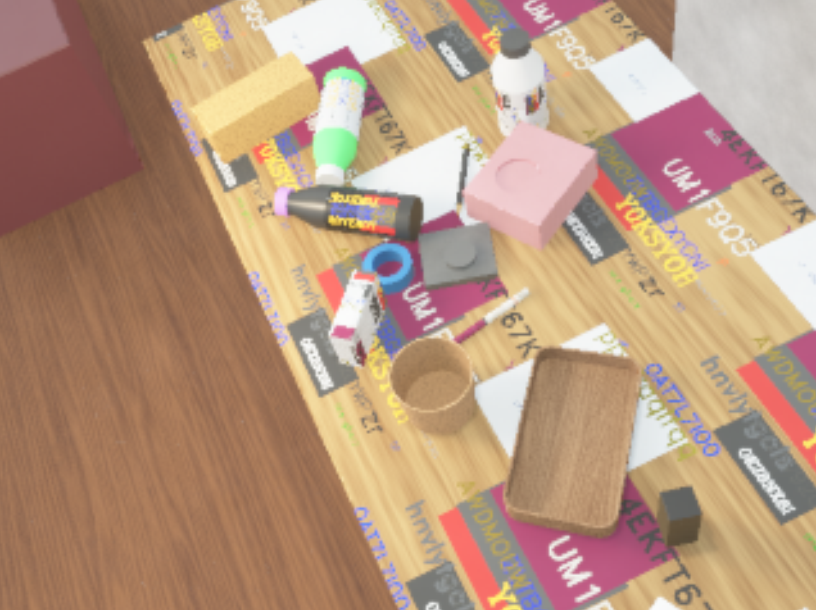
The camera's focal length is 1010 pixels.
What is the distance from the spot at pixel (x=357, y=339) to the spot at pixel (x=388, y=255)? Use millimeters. 119 millimeters
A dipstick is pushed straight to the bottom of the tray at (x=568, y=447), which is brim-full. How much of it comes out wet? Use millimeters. 21 millimeters
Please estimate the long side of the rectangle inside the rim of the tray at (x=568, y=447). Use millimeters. 156 millimeters
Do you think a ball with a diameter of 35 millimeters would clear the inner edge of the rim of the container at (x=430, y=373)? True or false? true
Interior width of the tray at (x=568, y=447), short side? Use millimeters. 89 millimeters
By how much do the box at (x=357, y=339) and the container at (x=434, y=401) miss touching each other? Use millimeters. 47 millimeters
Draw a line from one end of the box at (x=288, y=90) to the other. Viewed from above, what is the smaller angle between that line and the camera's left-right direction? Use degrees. 32 degrees
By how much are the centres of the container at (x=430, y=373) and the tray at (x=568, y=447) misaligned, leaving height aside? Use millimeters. 127 millimeters
